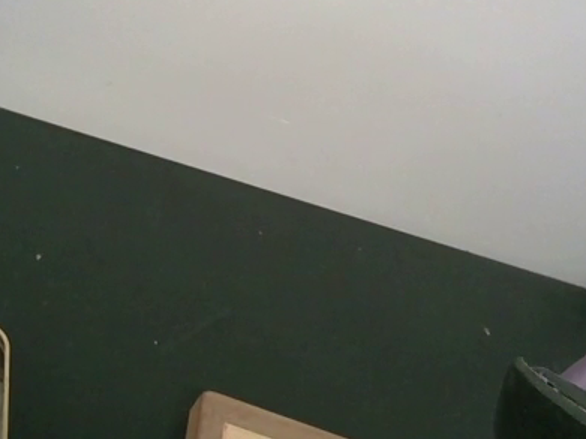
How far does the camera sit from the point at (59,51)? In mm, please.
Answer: Approximately 580mm
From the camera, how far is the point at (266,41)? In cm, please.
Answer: Approximately 61.6cm
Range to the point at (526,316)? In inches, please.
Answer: Approximately 31.6in
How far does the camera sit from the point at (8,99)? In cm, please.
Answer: Approximately 60.3cm
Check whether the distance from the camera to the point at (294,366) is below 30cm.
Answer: No
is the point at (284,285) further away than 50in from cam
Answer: No
